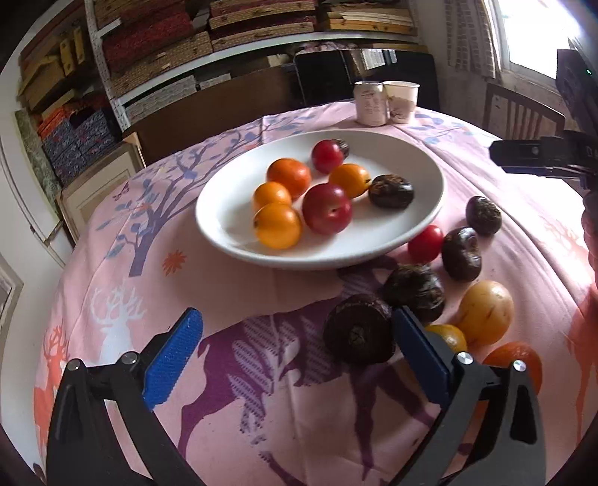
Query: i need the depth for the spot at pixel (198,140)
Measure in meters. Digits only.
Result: 0.987
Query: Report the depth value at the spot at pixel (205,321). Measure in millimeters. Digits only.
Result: 163
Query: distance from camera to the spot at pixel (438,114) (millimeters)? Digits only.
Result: 384
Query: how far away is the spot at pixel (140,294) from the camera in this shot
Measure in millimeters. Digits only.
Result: 195
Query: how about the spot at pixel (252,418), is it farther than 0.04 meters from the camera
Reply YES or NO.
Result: YES.
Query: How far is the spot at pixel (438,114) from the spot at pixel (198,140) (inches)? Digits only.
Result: 40.7
